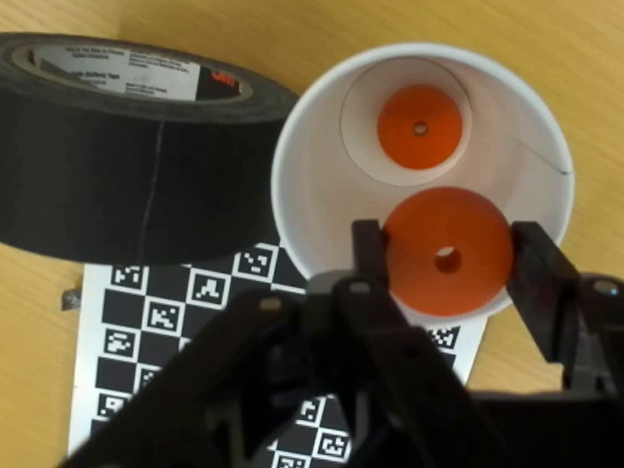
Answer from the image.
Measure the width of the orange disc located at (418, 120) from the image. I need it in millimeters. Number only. 38
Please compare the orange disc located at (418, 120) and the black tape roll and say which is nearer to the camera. black tape roll
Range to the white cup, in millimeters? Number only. 250
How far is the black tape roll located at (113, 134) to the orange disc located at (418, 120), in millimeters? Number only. 140
